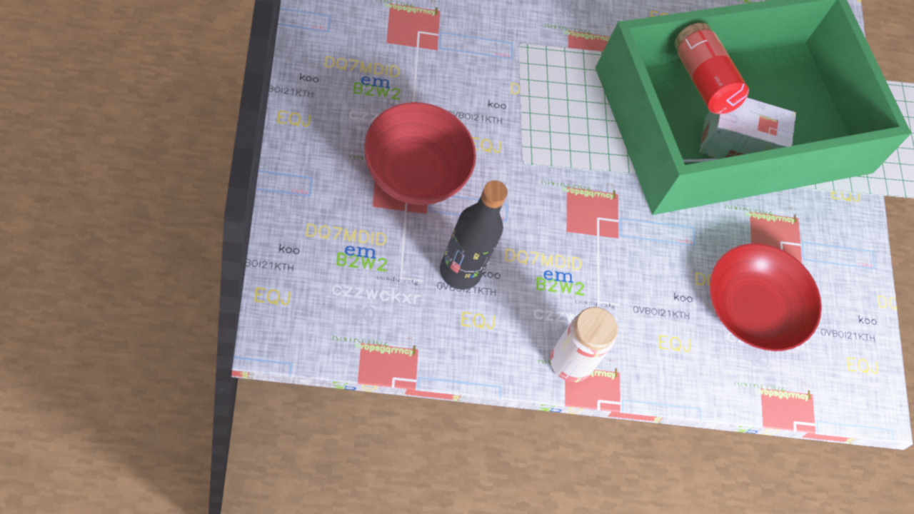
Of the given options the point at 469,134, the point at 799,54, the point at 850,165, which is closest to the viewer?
the point at 469,134

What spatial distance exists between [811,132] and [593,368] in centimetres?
57.9

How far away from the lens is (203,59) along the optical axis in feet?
9.27

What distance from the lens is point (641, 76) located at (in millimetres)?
1849

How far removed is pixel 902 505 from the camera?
2.67 meters

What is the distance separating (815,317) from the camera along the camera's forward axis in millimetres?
1829

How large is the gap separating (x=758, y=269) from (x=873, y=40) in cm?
155.8

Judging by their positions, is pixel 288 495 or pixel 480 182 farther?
pixel 288 495

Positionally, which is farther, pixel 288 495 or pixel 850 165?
pixel 288 495

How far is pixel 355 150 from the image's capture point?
6.070 feet

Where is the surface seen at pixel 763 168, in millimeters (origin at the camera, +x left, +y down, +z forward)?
(-438, -127, 1852)

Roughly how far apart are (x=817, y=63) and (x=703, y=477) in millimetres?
937

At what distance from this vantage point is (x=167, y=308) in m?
2.56

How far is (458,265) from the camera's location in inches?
67.94

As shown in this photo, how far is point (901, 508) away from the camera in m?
2.67

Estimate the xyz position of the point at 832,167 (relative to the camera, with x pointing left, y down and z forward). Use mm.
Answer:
(-559, -133, 1928)

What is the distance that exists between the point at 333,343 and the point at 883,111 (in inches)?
35.00
